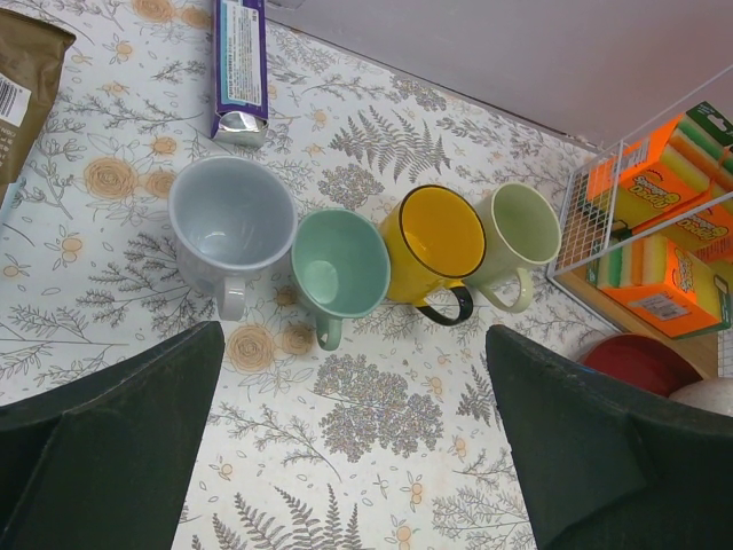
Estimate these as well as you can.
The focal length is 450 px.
Which one is less deep in the scene, the spot at <297, 400> or the spot at <401, 31>? -> It's the spot at <297, 400>.
Which one is less deep in the scene, the spot at <674, 449> or the spot at <165, 268>? -> It's the spot at <674, 449>.
Which one is less deep in the scene, the spot at <316, 379> or the spot at <339, 120>? -> It's the spot at <316, 379>.
Tell me the distance from the viewpoint to the purple packet at <241, 63>. -> 41.2 centimeters from the camera.
Guess how far the spot at <443, 367> is from the lens. -> The spot at <443, 367> sits about 44.0 centimeters away.
Using depth, how far is the spot at <316, 379> from the purple packet at <241, 63>? -> 29.5 centimeters
